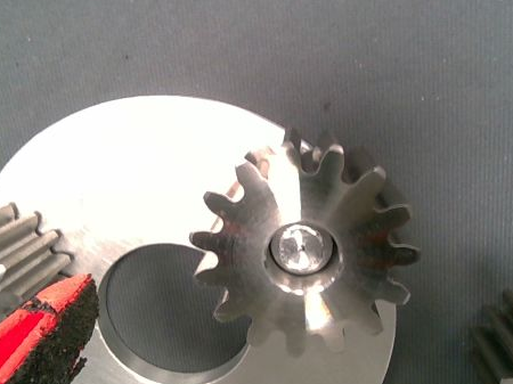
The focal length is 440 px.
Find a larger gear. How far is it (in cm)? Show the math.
Pixel: (304, 250)
Edges: (251, 153), (346, 323)
Span in the image = sqrt((346 - 251)^2 + (323 - 153)^2) = 195 px
Real span ≈ 4.3 cm
Depth = focal length * real span / span in the image = 440 * 4.3 / 195 = 9.7 cm
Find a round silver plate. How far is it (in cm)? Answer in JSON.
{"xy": [117, 176], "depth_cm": 12.6}
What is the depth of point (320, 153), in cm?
9.4
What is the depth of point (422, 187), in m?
0.129
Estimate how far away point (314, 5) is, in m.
0.118
